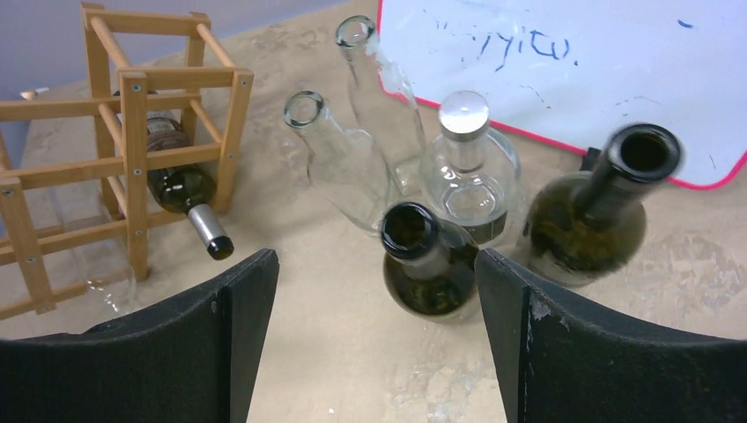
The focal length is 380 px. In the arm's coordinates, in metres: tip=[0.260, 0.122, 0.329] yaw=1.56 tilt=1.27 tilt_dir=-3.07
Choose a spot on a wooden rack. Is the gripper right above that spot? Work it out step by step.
Wooden rack: at (26, 244)
Spot straight below the gripper: (425, 302)
Offset right in the image ~ -0.412 m
Offset up in the image ~ 0.074 m
Image right, in the arm's axes = (cos(yaw), sin(yaw)) = (cos(1.56), sin(1.56)) = (0.011, 1.000)
Image up, in the arm's axes = (-sin(yaw), cos(yaw)) = (-1.000, 0.011)
Move = offset right * image right + offset up * image up = -0.412 * (0.011, 1.000) + 0.074 * (-1.000, 0.011) = (-0.079, -0.411) m
Target = tip + move = (0.260, 0.122) + (-0.079, -0.411) = (0.181, -0.289) m
Distance to move = sqrt((-0.079)**2 + (-0.411)**2) = 0.419 m
Lined up (within 0.02 m)? 0.419 >= 0.02, so no
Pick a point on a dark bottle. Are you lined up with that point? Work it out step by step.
Dark bottle: at (180, 184)
Spot straight below the gripper: (425, 302)
Offset right in the image ~ -0.307 m
Offset up in the image ~ 0.164 m
Image right, in the arm's axes = (cos(yaw), sin(yaw)) = (cos(1.56), sin(1.56)) = (0.011, 1.000)
Image up, in the arm's axes = (-sin(yaw), cos(yaw)) = (-1.000, 0.011)
Move = offset right * image right + offset up * image up = -0.307 * (0.011, 1.000) + 0.164 * (-1.000, 0.011) = (-0.167, -0.305) m
Target = tip + move = (0.260, 0.122) + (-0.167, -0.305) = (0.093, -0.183) m
Distance to move = sqrt((-0.167)**2 + (-0.305)**2) = 0.348 m
Lined up (within 0.02 m)? 0.348 >= 0.02, so no
